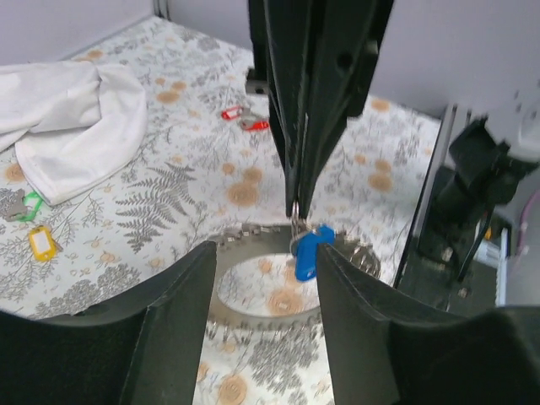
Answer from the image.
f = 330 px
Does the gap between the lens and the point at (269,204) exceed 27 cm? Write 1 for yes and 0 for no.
1
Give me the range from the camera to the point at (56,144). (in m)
0.489
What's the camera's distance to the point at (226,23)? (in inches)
30.8
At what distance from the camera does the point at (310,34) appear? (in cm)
14.8
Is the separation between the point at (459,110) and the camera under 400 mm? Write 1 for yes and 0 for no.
0
